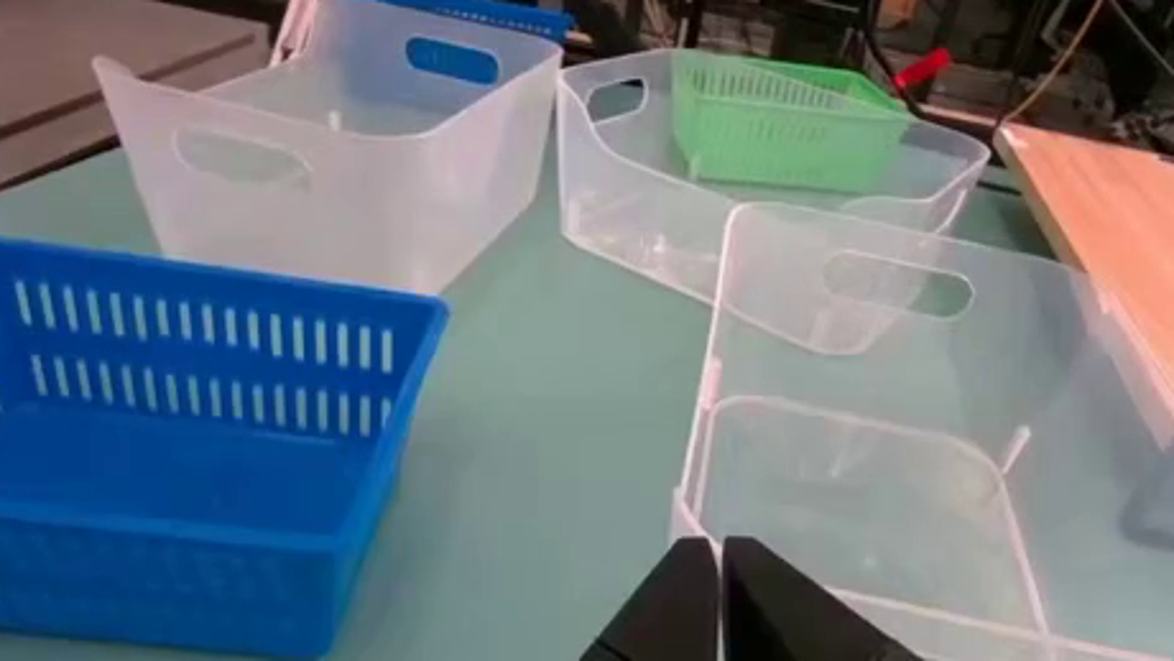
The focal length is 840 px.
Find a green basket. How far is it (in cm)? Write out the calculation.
Location: (777, 123)
Endpoints: (673, 112), (898, 139)
Size in the image = √((898 − 673)² + (139 − 112)²) = 227 px
Real size ≈ 14.5 cm
Depth = focal length × real size / size in the image = 840 × 14.5 / 227 = 53.7 cm
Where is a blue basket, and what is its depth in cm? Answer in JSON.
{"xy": [126, 412], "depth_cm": 29.7}
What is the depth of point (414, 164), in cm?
31.6
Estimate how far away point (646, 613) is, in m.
0.08
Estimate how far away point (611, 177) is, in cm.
43.0
